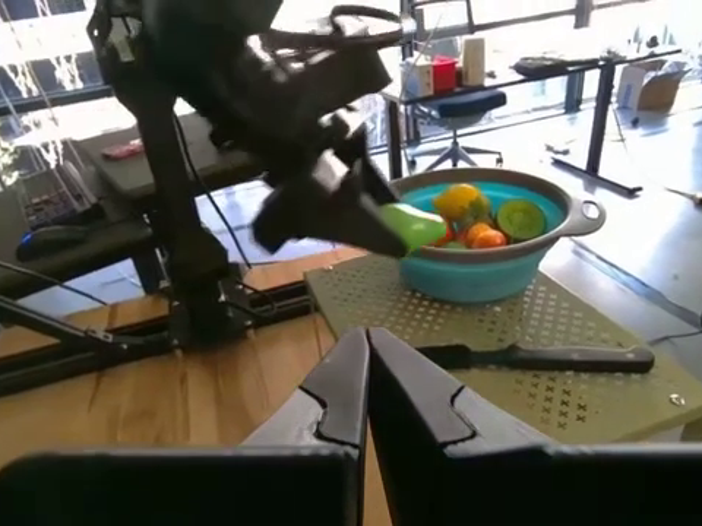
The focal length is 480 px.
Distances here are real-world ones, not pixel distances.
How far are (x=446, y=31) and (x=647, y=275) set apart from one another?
2.274m

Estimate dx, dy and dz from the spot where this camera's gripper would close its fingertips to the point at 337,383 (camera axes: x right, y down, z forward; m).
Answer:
(-0.007, 0.001, -0.035)

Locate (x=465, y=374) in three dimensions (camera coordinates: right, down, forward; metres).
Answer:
(0.093, 0.091, 0.389)

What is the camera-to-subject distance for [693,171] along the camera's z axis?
310.8cm

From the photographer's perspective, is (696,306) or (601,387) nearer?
(601,387)

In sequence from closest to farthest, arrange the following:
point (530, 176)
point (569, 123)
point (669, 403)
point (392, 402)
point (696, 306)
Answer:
point (392, 402), point (669, 403), point (530, 176), point (696, 306), point (569, 123)

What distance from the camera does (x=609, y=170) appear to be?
3276 millimetres

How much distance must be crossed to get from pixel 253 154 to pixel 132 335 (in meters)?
0.547

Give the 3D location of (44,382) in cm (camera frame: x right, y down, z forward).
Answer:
(-44.0, 17.1, 65.1)

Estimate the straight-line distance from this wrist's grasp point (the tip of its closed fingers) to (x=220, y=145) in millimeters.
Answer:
234

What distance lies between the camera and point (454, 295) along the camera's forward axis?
0.453 meters

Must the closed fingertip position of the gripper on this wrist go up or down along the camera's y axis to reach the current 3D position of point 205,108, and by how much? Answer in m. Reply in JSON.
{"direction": "up", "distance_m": 0.113}

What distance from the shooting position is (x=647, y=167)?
325.7cm

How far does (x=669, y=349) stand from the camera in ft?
5.796

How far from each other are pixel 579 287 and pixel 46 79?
11.874 ft

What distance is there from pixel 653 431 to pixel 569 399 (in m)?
0.054

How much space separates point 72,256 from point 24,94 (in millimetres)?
3133

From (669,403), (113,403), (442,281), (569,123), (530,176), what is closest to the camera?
(669,403)

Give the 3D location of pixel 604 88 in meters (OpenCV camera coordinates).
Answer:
(1.565, -1.081, 2.978)

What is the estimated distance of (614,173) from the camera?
10.542ft

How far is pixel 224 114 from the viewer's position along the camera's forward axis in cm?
28.3

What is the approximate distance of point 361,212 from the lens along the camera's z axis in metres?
0.299

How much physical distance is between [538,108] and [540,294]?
14.007ft

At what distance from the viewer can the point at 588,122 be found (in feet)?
13.280

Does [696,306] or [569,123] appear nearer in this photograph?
[696,306]

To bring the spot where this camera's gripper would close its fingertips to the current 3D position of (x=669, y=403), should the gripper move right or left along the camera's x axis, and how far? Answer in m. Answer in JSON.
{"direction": "right", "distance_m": 0.221}

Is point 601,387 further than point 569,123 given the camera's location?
No
